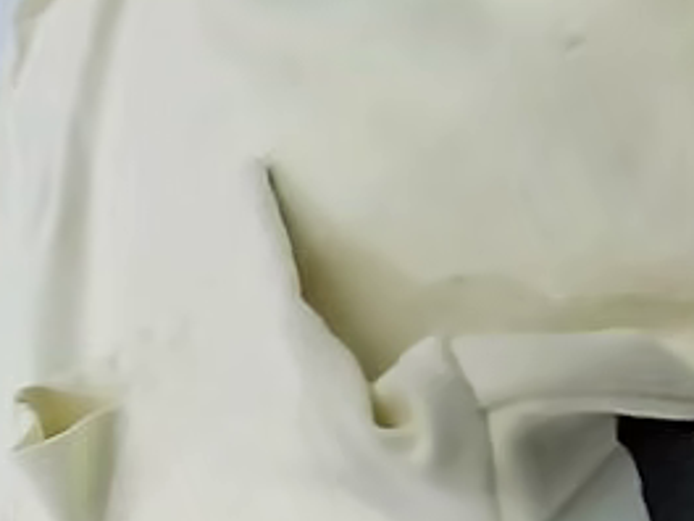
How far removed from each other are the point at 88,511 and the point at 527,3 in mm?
144

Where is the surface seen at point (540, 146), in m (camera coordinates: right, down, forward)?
(0.024, -0.014, 0.102)

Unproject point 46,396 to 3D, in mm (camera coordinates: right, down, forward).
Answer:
(-84, 38, 219)

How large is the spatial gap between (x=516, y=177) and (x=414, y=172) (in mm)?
22

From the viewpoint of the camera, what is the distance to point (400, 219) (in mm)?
123

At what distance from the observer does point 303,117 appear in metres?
0.155

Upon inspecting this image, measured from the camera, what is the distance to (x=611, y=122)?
94 millimetres

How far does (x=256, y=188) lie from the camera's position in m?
0.158

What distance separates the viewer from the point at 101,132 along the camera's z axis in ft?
0.835

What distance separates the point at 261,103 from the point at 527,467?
10.8 centimetres

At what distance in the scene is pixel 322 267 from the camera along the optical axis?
0.136 m

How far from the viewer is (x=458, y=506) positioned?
0.088 meters

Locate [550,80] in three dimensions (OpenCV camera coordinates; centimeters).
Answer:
(2.5, -2.1, 10.3)

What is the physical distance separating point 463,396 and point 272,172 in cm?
8.3

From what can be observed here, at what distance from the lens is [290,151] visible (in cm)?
15.6

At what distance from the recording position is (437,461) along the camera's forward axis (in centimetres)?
8.7
